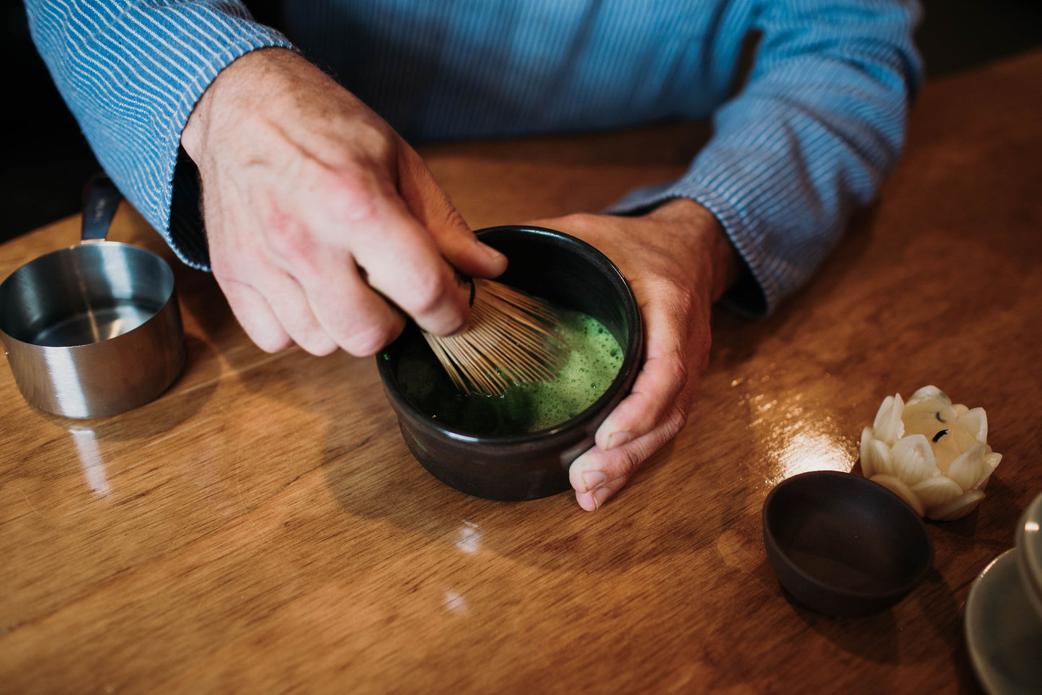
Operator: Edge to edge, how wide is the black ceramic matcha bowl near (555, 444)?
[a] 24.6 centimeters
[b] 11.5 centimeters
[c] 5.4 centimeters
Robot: b
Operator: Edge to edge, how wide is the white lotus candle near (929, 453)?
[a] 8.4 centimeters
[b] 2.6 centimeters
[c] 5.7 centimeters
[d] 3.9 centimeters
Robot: c
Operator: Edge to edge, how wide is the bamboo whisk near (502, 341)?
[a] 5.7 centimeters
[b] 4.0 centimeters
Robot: a
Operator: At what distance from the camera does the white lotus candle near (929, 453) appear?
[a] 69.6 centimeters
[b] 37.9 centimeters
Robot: b
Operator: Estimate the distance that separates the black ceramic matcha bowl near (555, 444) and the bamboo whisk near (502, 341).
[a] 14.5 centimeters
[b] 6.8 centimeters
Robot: b
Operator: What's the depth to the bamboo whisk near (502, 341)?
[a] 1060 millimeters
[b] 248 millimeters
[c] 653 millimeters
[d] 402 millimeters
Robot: d
